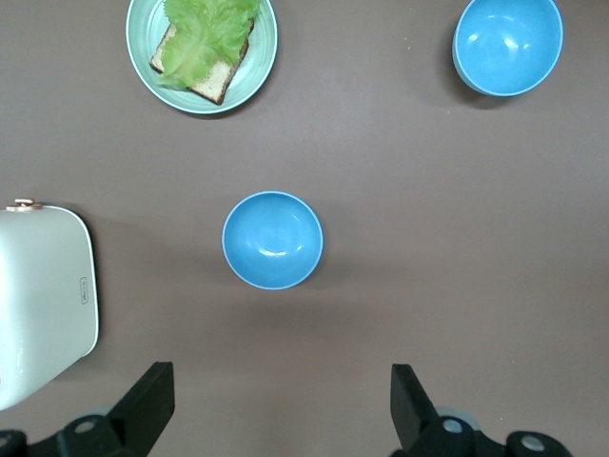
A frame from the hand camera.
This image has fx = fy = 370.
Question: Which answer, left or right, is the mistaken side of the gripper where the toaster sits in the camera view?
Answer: Right.

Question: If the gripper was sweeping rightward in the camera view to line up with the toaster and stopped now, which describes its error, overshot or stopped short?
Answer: Overshot.

